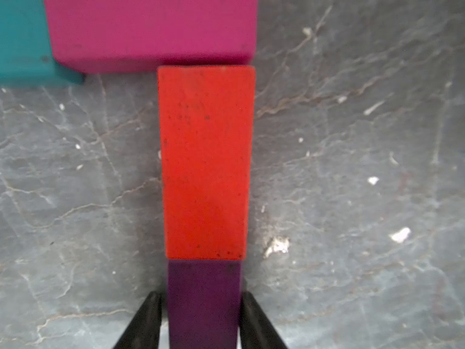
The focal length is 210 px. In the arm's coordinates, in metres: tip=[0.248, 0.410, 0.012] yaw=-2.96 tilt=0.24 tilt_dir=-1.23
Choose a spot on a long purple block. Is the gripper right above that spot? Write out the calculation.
Long purple block: pixel (204, 310)
Going straight down, the gripper lands at: (206, 300)
Offset right in the image ≈ -0.001 m
Offset up in the image ≈ 0.008 m (measured in the arm's xy plane; from this camera angle, the point appears below the landing spot)
Image right, in the arm's axes = (cos(yaw), sin(yaw)) = (cos(-2.96), sin(-2.96)) = (-0.984, -0.181)
Image up, in the arm's axes = (-sin(yaw), cos(yaw)) = (0.181, -0.984)
Move = offset right × image right + offset up × image up = -0.001 × (-0.984, -0.181) + 0.008 × (0.181, -0.984) = (0.002, -0.008) m
Target = tip + move = (0.248, 0.410) + (0.002, -0.008) = (0.250, 0.402) m
Length of the move = √(0.002² + (-0.008)²) = 0.008 m
Lined up (within 0.02 m)? 0.008 < 0.02, so yes
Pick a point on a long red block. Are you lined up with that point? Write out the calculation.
Long red block: pixel (204, 161)
Going straight down, the gripper lands at: (206, 300)
Offset right in the image ≈ -0.001 m
Offset up in the image ≈ 0.062 m
Image right, in the arm's axes = (cos(yaw), sin(yaw)) = (cos(-2.96), sin(-2.96)) = (-0.984, -0.181)
Image up, in the arm's axes = (-sin(yaw), cos(yaw)) = (0.181, -0.984)
Move = offset right × image right + offset up × image up = -0.001 × (-0.984, -0.181) + 0.062 × (0.181, -0.984) = (0.012, -0.061) m
Target = tip + move = (0.248, 0.410) + (0.012, -0.061) = (0.260, 0.349) m
Length of the move = √(0.012² + (-0.061)²) = 0.062 m
Lined up (within 0.02 m)? 0.062 ≥ 0.02, so no
